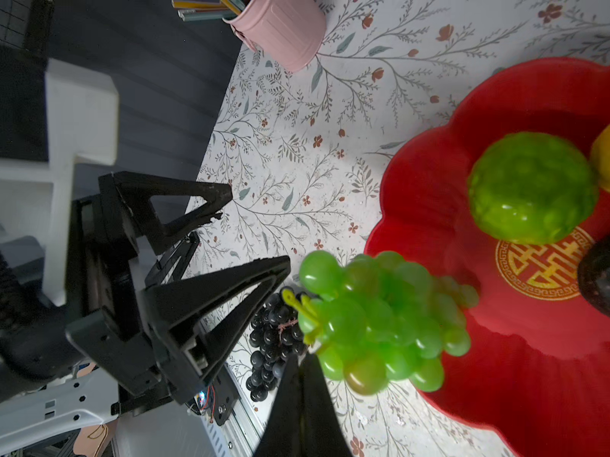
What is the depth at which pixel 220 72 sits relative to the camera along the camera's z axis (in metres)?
0.55

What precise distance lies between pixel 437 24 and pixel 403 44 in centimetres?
3.6

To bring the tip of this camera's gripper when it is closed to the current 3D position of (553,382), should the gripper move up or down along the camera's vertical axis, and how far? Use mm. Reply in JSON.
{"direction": "down", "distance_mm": 55}

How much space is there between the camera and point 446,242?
244mm

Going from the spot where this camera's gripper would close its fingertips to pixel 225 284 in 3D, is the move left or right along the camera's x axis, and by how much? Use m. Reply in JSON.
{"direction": "left", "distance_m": 0.038}

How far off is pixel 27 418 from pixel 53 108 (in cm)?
39.3

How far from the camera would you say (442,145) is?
0.22 metres

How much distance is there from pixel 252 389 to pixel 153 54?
1.842ft

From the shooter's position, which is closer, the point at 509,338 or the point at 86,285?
the point at 86,285

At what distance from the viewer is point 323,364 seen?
134 mm

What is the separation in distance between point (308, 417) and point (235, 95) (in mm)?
536

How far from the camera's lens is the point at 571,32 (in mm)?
202

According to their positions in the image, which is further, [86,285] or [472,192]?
[472,192]

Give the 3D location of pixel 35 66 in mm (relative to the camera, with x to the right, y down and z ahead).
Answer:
(-88, -50, 82)

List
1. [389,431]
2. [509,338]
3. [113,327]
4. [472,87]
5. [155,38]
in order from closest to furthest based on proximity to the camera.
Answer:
[113,327] < [509,338] < [472,87] < [389,431] < [155,38]

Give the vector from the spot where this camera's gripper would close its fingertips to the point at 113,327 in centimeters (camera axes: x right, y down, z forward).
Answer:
(-8.2, -0.8, 1.8)

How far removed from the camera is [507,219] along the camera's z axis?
169 mm

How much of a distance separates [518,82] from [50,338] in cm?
31.7

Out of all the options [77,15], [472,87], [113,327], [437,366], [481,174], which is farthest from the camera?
[77,15]

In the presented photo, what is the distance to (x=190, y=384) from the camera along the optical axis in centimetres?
13.2

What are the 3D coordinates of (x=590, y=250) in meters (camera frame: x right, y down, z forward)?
(0.181, 0.013, 0.164)

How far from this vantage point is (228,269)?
0.14 m

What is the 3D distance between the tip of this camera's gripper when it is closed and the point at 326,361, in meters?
0.04

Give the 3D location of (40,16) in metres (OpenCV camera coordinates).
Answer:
(-0.381, -0.287, 0.360)

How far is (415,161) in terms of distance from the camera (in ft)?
0.75

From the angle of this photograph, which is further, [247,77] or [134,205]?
[247,77]

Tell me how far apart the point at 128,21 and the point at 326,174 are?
1.386 feet
